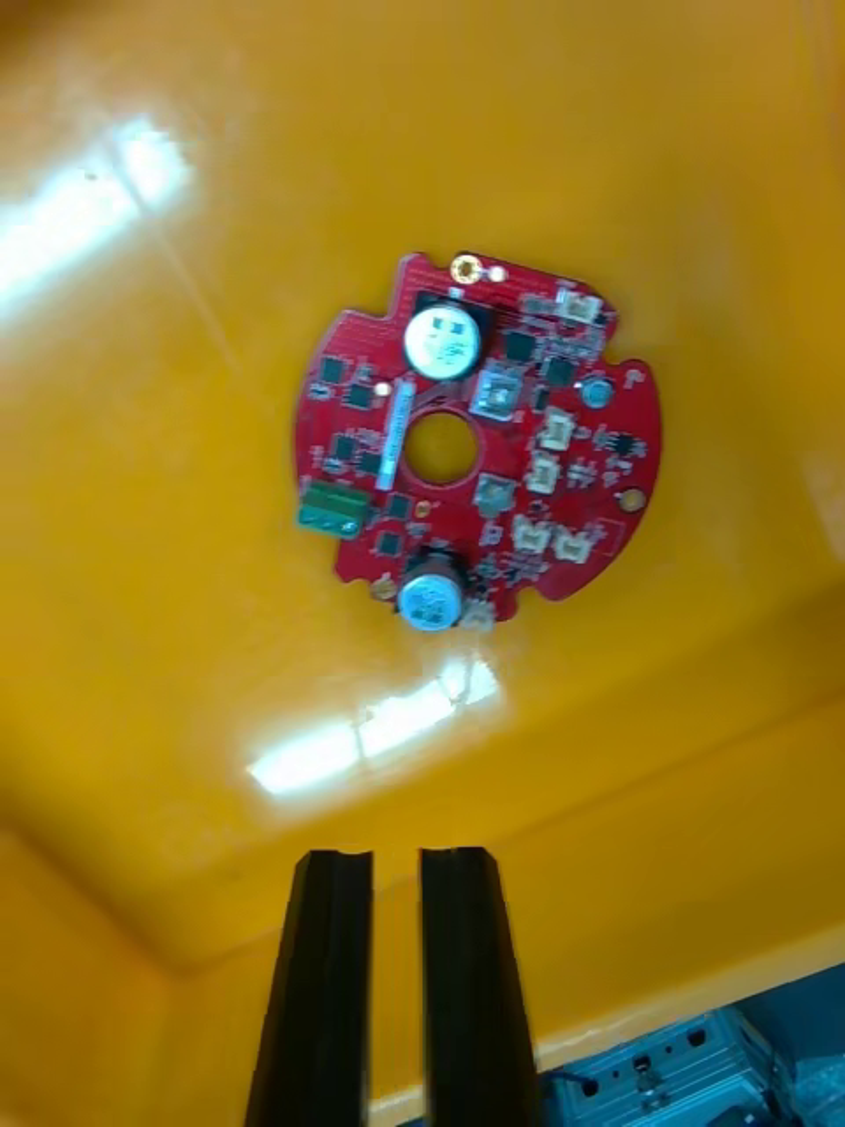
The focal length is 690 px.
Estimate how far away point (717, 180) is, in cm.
15.8
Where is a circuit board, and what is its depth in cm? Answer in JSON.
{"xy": [564, 460], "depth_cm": 17.1}
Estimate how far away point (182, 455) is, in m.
0.18
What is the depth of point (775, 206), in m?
0.16
